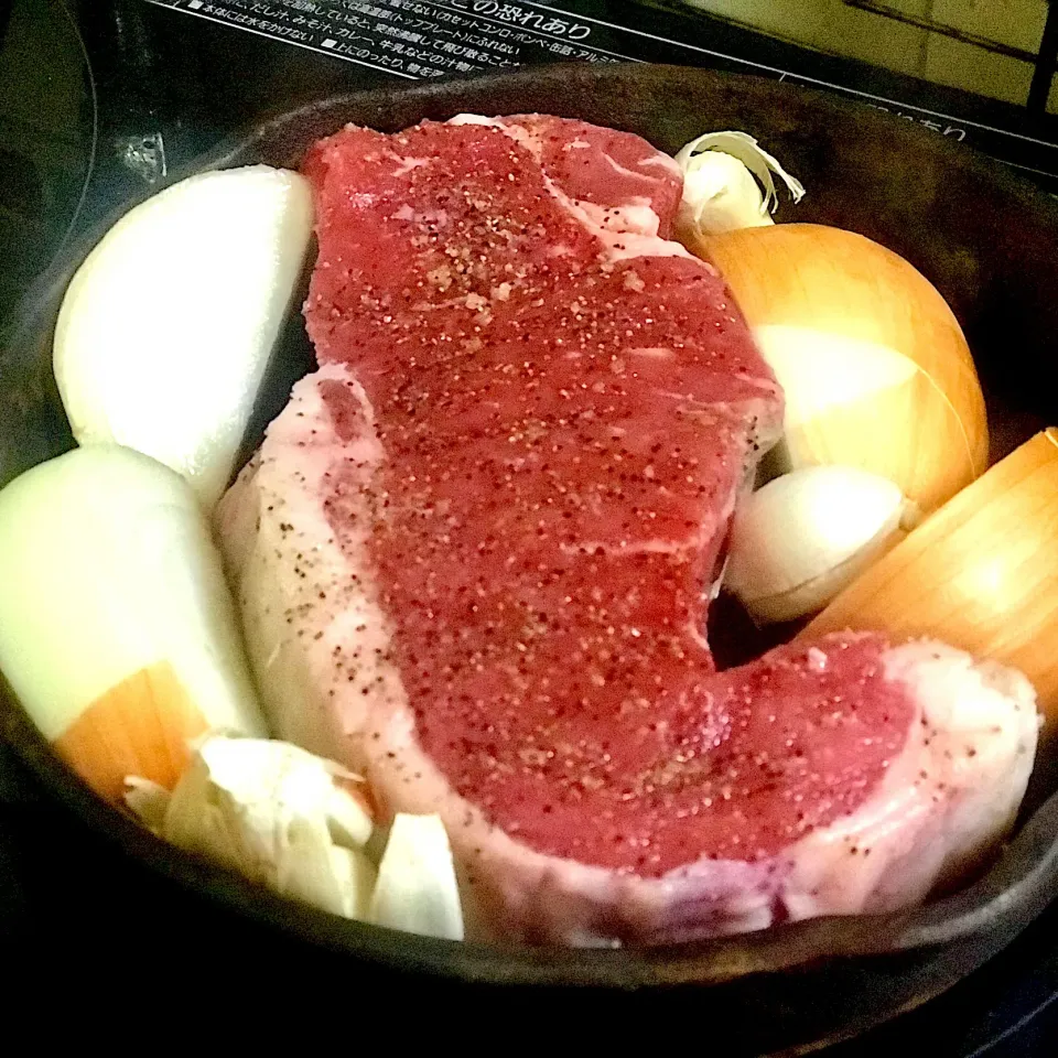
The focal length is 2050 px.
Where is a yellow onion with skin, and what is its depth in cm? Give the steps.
Pixel: (860, 356)
Edges: (749, 228), (965, 484)
Size in the image = √((965 - 749)² + (484 - 228)²) = 335 px
Physical size ≈ 7.5 cm
Distance from the camera = focal length · physical size / size in the image = 2050 · 7.5 / 335 = 45.9 cm
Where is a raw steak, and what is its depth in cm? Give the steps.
Pixel: (579, 565)
Edges: (314, 149), (797, 916)
Size in the image = √((797 - 314)² + (916 - 149)²) = 906 px
Physical size ≈ 17.9 cm
Distance from the camera = focal length · physical size / size in the image = 2050 · 17.9 / 906 = 40.5 cm
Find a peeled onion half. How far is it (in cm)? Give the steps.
Pixel: (183, 317)
Edges: (123, 443), (256, 165)
Size in the image = √((256 - 123)² + (443 - 165)²) = 308 px
Physical size ≈ 7.1 cm
Distance from the camera = focal length · physical size / size in the image = 2050 · 7.1 / 308 = 47.3 cm
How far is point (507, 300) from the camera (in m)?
0.455
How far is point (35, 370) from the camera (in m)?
0.463
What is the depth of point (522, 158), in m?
0.490
